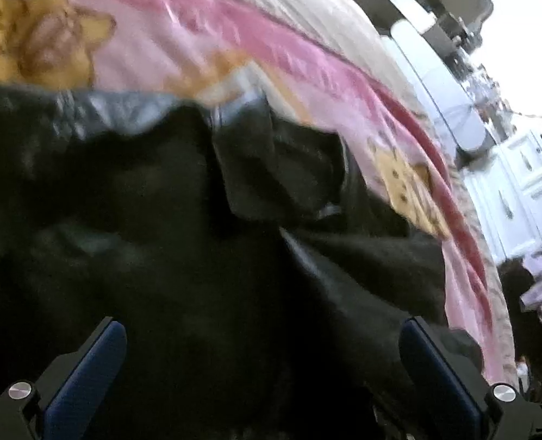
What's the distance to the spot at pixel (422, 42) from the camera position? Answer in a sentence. The spot at pixel (422, 42) appears at a camera distance of 69.5 in.
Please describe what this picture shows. A dark garment with a collar lies spread over pink fabric with a yellowish pattern, with two gripper fingers visible at the lower edge and some white objects at the upper right.
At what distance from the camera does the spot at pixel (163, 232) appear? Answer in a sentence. The range from the camera to the spot at pixel (163, 232) is 8.4 in.
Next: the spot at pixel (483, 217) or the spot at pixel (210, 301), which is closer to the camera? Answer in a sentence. Of the spot at pixel (483, 217) and the spot at pixel (210, 301), the shallower in depth is the spot at pixel (210, 301).
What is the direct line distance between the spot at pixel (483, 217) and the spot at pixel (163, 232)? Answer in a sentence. A string stretched from the spot at pixel (483, 217) to the spot at pixel (163, 232) would measure 61.6 in.
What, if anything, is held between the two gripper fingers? Nothing is clearly held.
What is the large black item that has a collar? A garment, such as a jacket or shirt.
